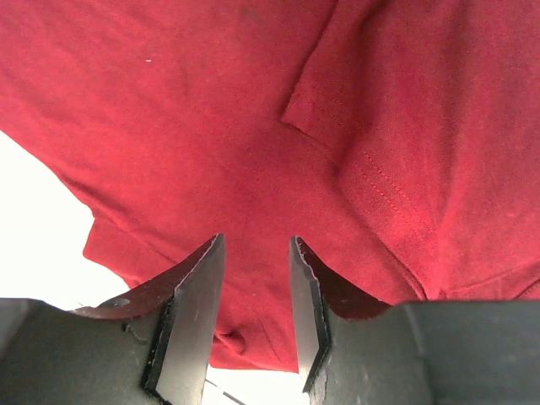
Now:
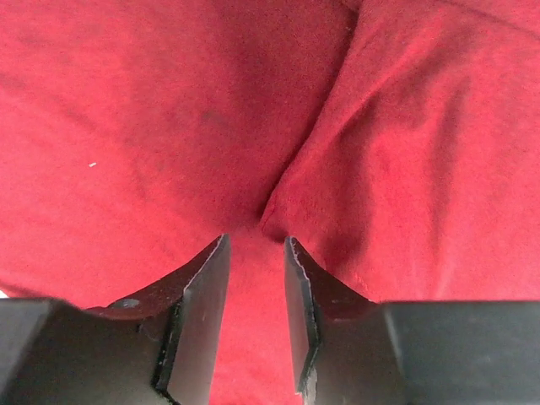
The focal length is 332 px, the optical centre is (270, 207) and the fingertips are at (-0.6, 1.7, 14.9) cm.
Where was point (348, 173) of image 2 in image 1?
[363, 65]
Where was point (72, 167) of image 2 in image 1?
[133, 63]
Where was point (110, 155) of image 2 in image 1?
[164, 51]
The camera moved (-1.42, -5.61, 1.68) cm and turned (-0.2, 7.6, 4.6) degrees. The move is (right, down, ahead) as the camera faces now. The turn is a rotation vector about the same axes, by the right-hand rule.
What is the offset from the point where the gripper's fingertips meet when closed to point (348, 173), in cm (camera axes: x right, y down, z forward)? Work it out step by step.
In image 1: (363, 65)
Lens distortion: small
Corrected for the turn = (363, 65) rotated by (0.2, -7.6, -4.6) degrees = (306, 62)
Parallax in y = 62 − 173 = -111 px
Pixels from centre = 62 − 207 = -145 px
Depth = (focal length × move down − pixels from centre × move ahead) ÷ parallax = (332 × (-5.61) − (-145) × 1.68) ÷ (-111) = (-1862.52 − (-243.6)) ÷ (-111) = -1618.92 ÷ (-111) = 14.6 cm
Right of the camera = (x − centre x) × depth ÷ focal length = (348 − 270) × 14.6 ÷ 332 = 3.4 cm
Down from the camera = (y − centre y) × depth ÷ focal length = (173 − 207) × 14.6 ÷ 332 = -1.5 cm
Offset = (right, down, depth) − fingertips = (3.4, -1.5, 14.6) − (-0.6, 1.7, 14.9) = (4.0, -3.2, -0.3) cm
Between the fingers? no
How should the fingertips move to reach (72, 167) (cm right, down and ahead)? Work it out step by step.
In image 1: (133, 63)
Lens distortion: small
Corrected for the turn = (133, 63) rotated by (0.2, -7.6, -4.6) degrees = (66, 66)
Parallax in y = 66 − 167 = -101 px
Pixels from centre = 66 − 207 = -141 px
Depth = (focal length × move down − pixels from centre × move ahead) ÷ parallax = (332 × (-5.61) − (-141) × 1.68) ÷ (-101) = (-1862.52 − (-236.88)) ÷ (-101) = -1625.64 ÷ (-101) = 16.1 cm
Right of the camera = (x − centre x) × depth ÷ focal length = (72 − 270) × 16.1 ÷ 332 = -9.6 cm
Down from the camera = (y − centre y) × depth ÷ focal length = (167 − 207) × 16.1 ÷ 332 = -1.9 cm
Offset = (right, down, depth) − fingertips = (-9.6, -1.9, 16.1) − (-0.6, 1.7, 14.9) = (-9.0, -3.6, 1.2) cm
Between the fingers? no
